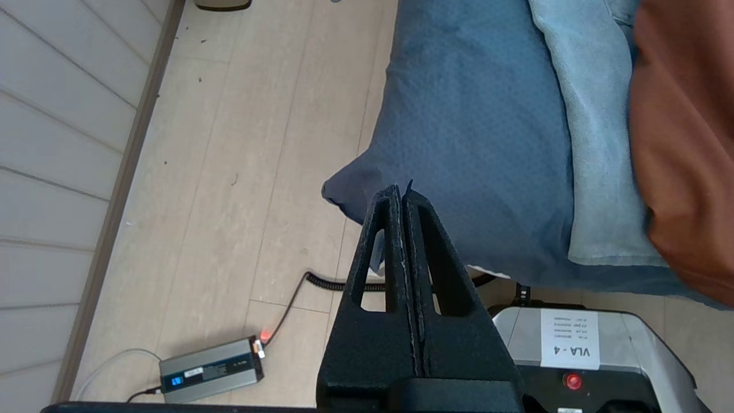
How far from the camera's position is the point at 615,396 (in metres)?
0.685

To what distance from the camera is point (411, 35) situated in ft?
1.397

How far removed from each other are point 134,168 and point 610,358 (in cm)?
126.0

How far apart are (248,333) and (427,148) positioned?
0.776 metres

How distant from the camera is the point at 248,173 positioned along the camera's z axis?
105.1 centimetres

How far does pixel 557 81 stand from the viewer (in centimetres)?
36.9

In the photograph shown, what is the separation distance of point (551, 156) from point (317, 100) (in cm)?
84.0

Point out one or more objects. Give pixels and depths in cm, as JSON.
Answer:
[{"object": "charger box", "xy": [210, 370], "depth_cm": 92.7}]

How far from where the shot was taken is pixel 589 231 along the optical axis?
0.396 meters

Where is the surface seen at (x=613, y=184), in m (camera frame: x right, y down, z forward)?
(0.248, -0.026, 0.368)

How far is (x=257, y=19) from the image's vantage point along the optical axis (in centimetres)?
115.5

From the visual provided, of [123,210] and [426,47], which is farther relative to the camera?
[123,210]

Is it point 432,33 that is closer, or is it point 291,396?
point 432,33

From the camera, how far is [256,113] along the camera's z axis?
108.8 centimetres

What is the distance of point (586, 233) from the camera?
1.308 ft

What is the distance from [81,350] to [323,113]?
921 mm

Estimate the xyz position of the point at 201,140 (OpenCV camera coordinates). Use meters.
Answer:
(-0.479, -0.205, 1.074)
